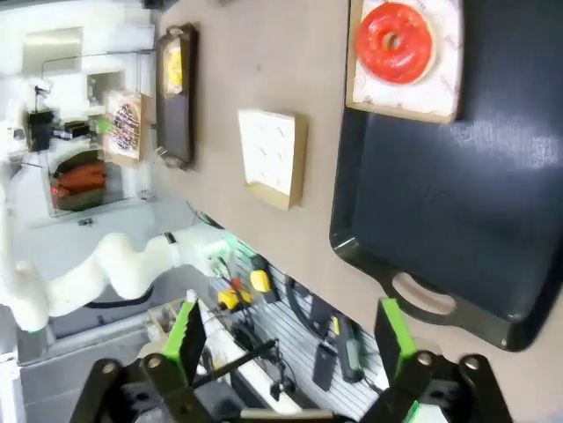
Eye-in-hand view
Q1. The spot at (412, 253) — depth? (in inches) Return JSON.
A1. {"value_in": 13.9}

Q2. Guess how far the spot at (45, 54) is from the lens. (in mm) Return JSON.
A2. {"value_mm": 2759}

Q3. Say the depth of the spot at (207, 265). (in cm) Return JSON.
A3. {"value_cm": 102.0}

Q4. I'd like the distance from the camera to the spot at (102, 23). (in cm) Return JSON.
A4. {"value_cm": 306.1}

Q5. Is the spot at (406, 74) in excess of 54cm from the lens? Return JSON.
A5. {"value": false}

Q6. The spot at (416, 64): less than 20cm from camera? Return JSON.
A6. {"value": false}

